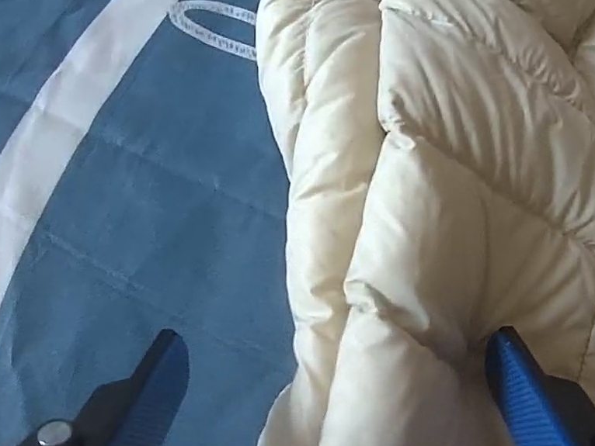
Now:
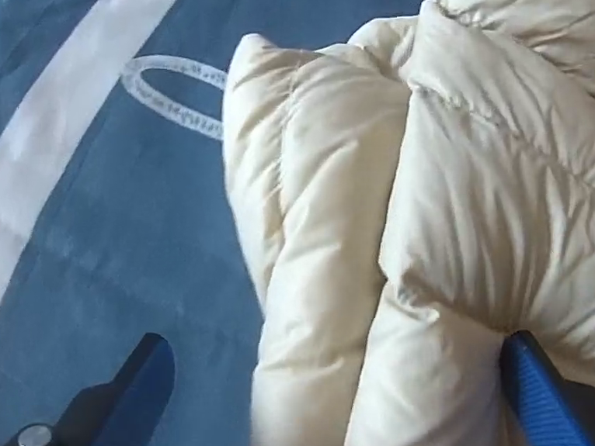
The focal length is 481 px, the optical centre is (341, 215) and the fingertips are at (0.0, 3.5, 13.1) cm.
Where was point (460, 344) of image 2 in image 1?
[440, 173]
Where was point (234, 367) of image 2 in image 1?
[262, 231]
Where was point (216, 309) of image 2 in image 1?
[247, 184]
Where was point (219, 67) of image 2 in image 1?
[247, 8]
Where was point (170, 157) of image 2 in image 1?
[209, 72]
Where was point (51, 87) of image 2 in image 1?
[109, 21]
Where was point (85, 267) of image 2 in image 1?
[135, 152]
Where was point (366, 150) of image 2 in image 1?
[369, 38]
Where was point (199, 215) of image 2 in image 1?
[233, 112]
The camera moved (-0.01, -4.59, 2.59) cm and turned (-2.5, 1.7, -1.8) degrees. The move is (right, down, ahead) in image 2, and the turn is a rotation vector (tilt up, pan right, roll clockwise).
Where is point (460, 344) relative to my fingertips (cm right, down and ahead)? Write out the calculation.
Same point in image 1: (440, 173)
Lens distortion: small
With the camera's turn undone = (440, 173) rotated by (2.5, -1.7, 1.8) degrees = (427, 155)
Parallax in y = 155 − 344 = -189 px
Pixels from centre = 155 − 215 = -60 px
Depth = (focal length × move down − pixels from centre × move ahead) / parallax = (481 × (-4.59) − (-60) × 2.59) / (-189) = (-2207.79 − (-155.4)) / (-189) = -2052.39 / (-189) = 10.9 cm
Right of the camera ≈ 2.8 cm
Down from the camera ≈ 3.1 cm
From the fingertips = (right, down, depth) − fingertips = (2.8, 3.1, 10.9) − (0.0, 3.5, 13.1) = (2.8, -0.4, -2.2) cm
If I closed now, would that point be between the fingertips? maybe
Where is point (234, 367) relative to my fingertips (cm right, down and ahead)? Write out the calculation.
Same point in image 1: (262, 231)
Lens distortion: small
With the camera's turn undone = (262, 231) rotated by (2.5, -1.7, 1.8) degrees = (247, 207)
Parallax in y = 207 − 367 = -160 px
Pixels from centre = 207 − 215 = -8 px
Depth = (focal length × move down − pixels from centre × move ahead) / parallax = (481 × (-4.59) − (-8) × 2.59) / (-160) = (-2207.79 − (-20.72)) / (-160) = -2187.07 / (-160) = 13.7 cm
Right of the camera ≈ -3.2 cm
Down from the camera ≈ 4.6 cm
From the fingertips = (right, down, depth) − fingertips = (-3.2, 4.6, 13.7) − (0.0, 3.5, 13.1) = (-3.2, 1.1, 0.6) cm
If I closed now, would that point be between the fingertips? maybe
